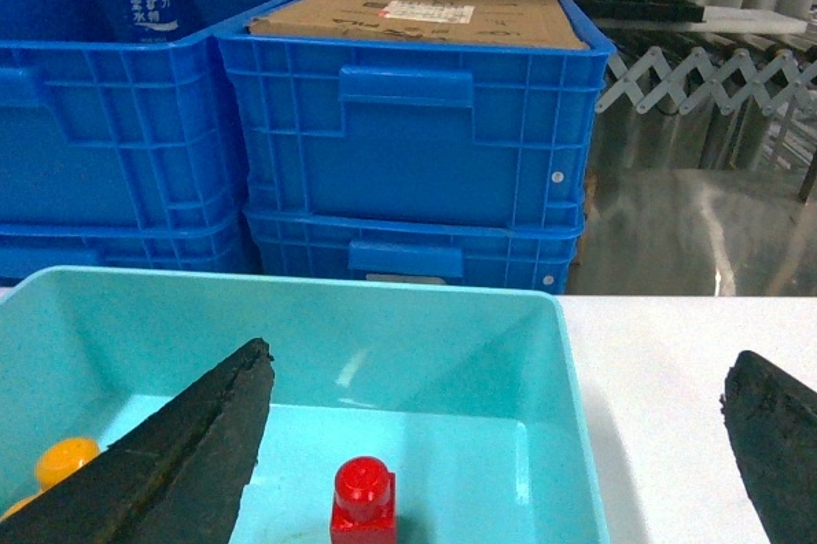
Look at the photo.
if the hand moves 0.7 meters straight ahead, does it still fall short of the blue box near column 120, row 135
nope
Which way to the red block from the tool tip, left or right?
Confirmed: left.
How far must the arm move sideways so the gripper is aligned with the blue box near column 120, row 135? (in m)
Close to 0.270 meters left.
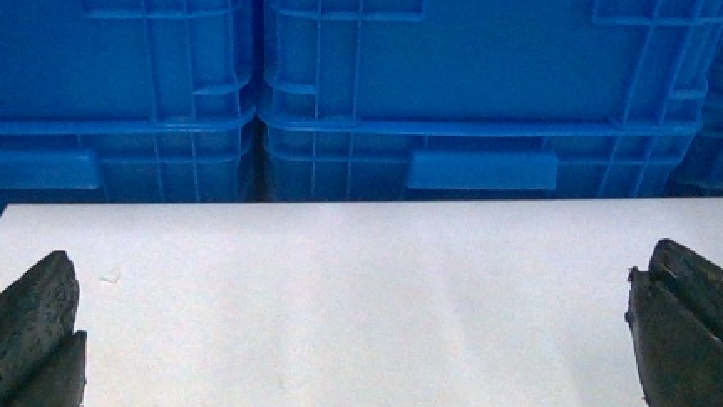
if the hand moves 0.7 meters straight ahead, does it still fall short of the blue box near column 315, row 159
nope
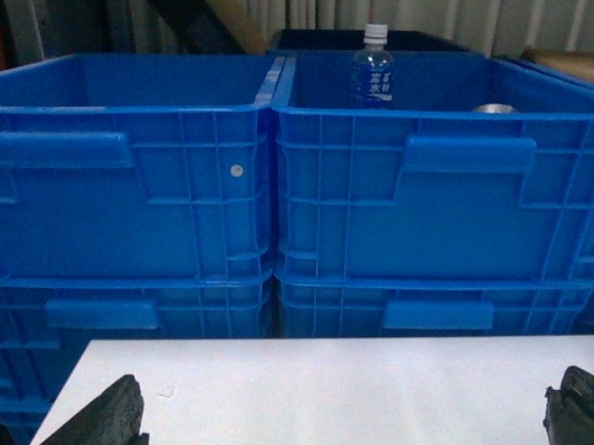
if the hand moves 0.1 meters straight ahead, does it still fall short of the blue box near column 354, row 308
yep
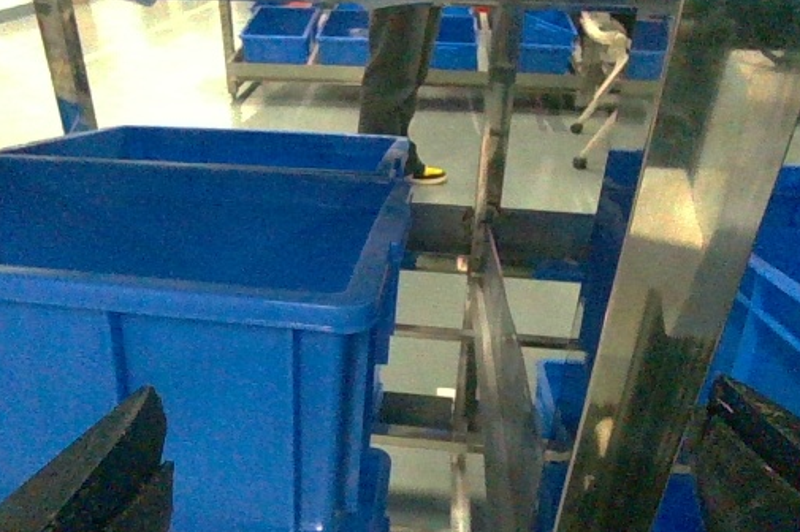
if the hand moves 0.4 meters straight ahead, does it still fall short of the blue crate near column 35, row 287
nope
